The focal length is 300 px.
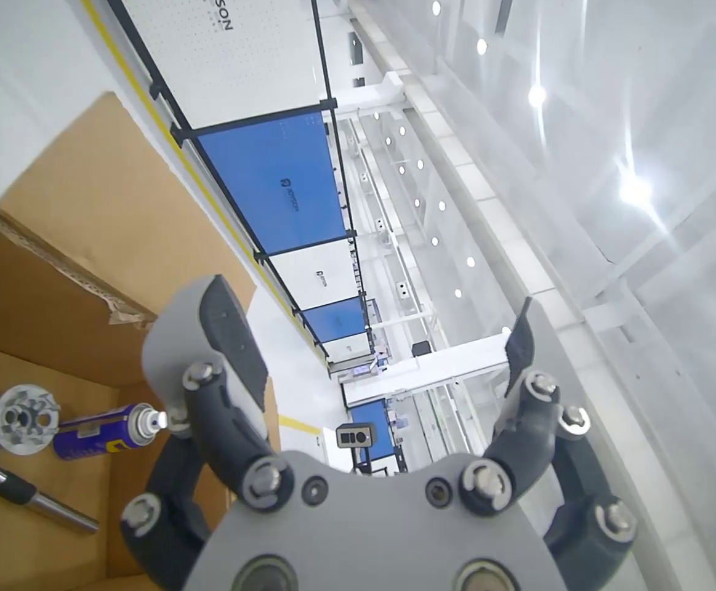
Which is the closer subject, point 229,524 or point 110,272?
point 229,524

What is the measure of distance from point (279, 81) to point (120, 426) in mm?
2224

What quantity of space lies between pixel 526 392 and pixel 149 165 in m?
0.32

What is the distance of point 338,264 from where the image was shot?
12.042 ft

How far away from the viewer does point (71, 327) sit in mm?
261

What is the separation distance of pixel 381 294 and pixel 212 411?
7295mm

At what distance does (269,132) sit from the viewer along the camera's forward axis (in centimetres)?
212.7

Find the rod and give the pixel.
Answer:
(35, 494)

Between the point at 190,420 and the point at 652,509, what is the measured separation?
5941mm

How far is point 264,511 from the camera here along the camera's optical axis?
2.26 inches

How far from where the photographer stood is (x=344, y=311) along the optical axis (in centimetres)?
466.7

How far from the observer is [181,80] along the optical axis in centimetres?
177.5

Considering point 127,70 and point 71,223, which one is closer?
point 71,223

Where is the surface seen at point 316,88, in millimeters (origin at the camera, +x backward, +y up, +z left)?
(-1959, 1431, 290)

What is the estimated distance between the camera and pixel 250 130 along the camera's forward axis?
2090 millimetres

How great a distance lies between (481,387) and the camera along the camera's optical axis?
6.64 meters

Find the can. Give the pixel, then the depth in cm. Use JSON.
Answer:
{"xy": [96, 435], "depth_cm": 29.7}

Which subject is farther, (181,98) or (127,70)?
(181,98)

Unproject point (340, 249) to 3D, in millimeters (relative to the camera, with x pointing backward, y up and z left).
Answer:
(-3404, 540, 199)
